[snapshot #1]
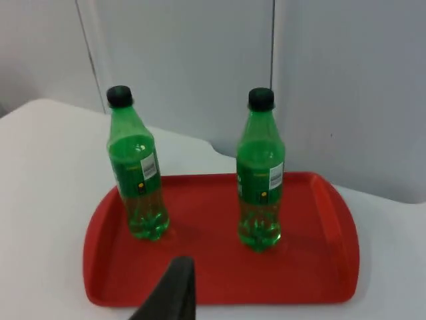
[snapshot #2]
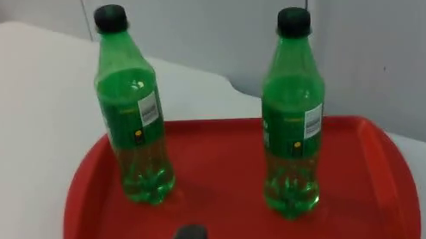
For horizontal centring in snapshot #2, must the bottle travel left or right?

Right

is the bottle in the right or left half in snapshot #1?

Left

